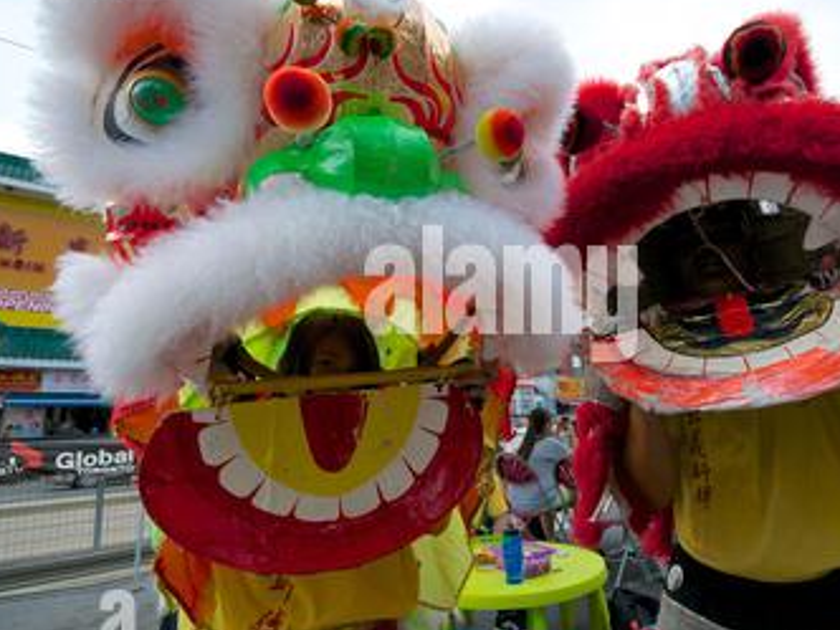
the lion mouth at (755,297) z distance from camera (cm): 123.8
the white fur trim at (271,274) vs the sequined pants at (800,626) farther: sequined pants
